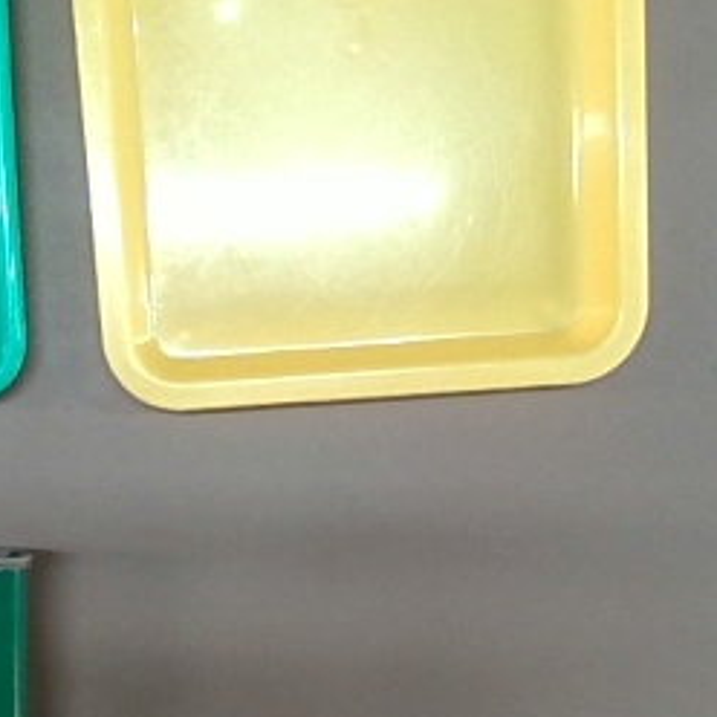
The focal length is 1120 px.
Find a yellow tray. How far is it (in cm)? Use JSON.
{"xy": [359, 21], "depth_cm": 54.3}
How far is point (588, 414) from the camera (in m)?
0.572
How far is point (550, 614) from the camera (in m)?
0.588
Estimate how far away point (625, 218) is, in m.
0.536
